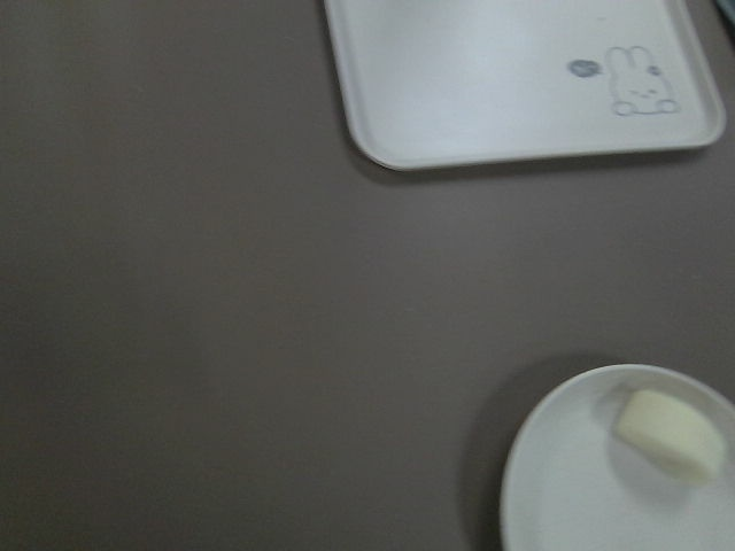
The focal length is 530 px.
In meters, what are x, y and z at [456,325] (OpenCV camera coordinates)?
(0.060, 0.032, 0.361)

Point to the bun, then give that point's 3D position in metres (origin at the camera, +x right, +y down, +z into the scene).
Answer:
[673, 433], at (0.196, 0.099, 0.341)

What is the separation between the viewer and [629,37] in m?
0.45

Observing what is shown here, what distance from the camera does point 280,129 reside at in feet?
1.24

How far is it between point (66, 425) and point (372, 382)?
0.595 feet

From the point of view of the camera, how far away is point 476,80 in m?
0.41

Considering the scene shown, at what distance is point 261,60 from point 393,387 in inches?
9.90

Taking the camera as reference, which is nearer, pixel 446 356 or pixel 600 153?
pixel 446 356

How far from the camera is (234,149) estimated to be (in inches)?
14.46

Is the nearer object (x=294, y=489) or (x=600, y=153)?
(x=294, y=489)

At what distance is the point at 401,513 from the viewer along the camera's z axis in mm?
325

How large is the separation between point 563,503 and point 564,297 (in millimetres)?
137

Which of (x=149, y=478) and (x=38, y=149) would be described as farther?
(x=38, y=149)

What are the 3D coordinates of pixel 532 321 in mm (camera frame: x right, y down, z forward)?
(114, 30, 372)

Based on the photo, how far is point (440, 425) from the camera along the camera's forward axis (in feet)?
1.12

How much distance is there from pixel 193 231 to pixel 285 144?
0.291ft

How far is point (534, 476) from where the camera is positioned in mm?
341

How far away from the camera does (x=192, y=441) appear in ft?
1.04
